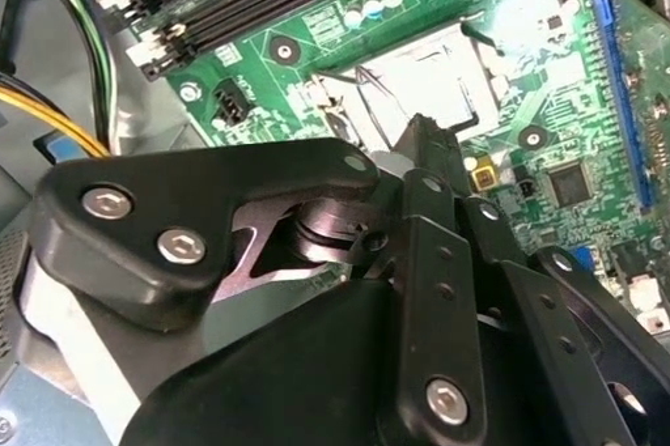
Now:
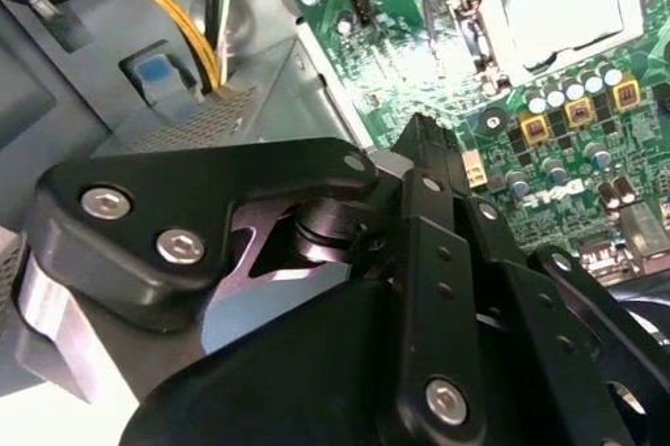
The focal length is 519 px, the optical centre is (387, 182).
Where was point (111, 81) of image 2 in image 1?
[28, 158]
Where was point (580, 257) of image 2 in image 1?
hidden
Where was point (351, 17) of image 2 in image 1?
[225, 115]
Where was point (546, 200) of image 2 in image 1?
hidden
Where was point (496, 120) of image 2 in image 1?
hidden
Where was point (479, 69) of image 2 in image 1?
hidden
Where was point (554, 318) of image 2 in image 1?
on the gripper
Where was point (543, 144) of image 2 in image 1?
hidden
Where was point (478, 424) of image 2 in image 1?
on the gripper
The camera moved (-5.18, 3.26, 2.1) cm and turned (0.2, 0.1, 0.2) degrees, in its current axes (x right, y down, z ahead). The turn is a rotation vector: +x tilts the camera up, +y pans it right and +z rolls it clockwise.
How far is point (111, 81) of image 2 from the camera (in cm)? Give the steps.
Same point in image 1: (28, 158)
Lens distortion: small
With the camera's turn undone = (28, 158) rotated by (-0.2, -0.1, -0.2) degrees = (27, 161)
Shift in x = 27 - 111 = -84 px
Pixels from centre = 27 - 387 = -360 px
Depth = (focal length * move right - pixels from centre * move ahead) / shift = (519 * (-5.18) - (-360) * 2.1) / (-84) = (-2688.42 - (-756)) / (-84) = -1932.42 / (-84) = 23.0 cm
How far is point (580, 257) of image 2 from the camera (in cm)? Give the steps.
Same point in image 1: hidden, so can't triangulate
Depth by eye ≈ 25.2 cm
